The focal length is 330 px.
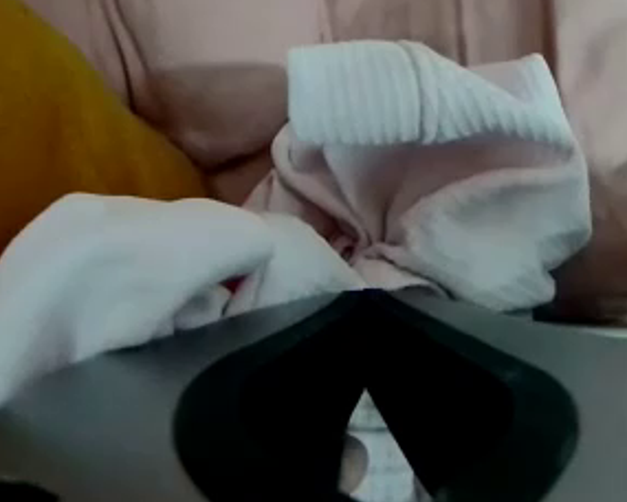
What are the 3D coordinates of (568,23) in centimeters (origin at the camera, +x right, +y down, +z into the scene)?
(12.1, -9.8, 10.2)

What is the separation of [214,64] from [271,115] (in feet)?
0.145

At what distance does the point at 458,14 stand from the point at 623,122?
0.100 m

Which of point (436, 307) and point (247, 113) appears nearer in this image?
point (436, 307)

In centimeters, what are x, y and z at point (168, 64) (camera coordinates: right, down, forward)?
(-8.2, -9.4, 15.4)

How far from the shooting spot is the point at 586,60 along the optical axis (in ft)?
0.349

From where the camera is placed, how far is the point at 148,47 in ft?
0.482

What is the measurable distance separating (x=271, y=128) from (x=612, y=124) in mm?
184

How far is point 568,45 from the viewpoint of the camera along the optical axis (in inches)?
4.18

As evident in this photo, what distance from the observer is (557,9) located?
101 millimetres

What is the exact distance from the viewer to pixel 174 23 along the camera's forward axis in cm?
14.2

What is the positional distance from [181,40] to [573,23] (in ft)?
0.667

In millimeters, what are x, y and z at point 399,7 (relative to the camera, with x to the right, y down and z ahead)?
(47, -133, 146)

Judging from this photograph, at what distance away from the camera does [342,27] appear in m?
0.168

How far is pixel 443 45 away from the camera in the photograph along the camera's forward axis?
13.8 cm

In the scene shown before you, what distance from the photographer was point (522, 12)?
0.110 m

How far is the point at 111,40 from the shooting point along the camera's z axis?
5.57 inches

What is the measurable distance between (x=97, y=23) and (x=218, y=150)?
0.326 ft

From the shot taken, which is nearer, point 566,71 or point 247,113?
point 566,71

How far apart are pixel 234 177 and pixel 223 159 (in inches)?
0.49
